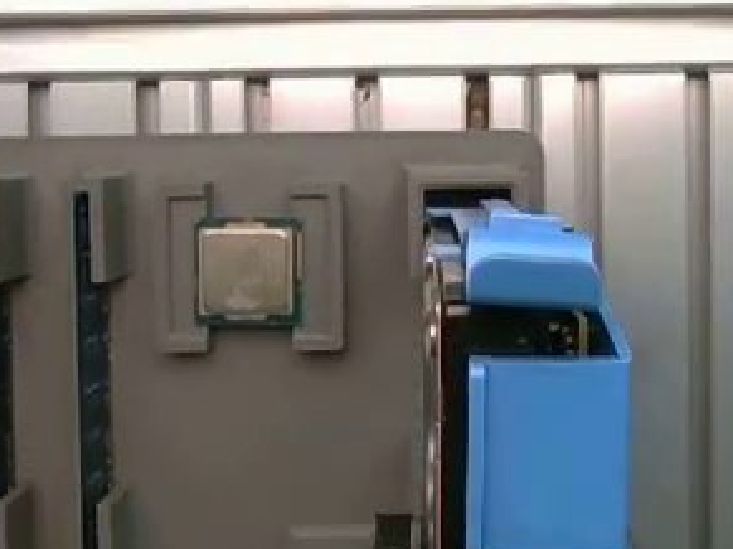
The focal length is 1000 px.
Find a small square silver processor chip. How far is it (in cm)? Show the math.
Pixel: (245, 255)
Endpoints: (248, 220), (248, 323)
Apparent size = 323 - 220 = 103 px
Real size ≈ 3.6 cm
Depth = focal length · real size / apparent size = 1000 · 3.6 / 103 = 35.0 cm
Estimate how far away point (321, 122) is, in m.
0.360
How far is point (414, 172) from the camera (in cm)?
34.0
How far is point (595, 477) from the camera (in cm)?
11.4
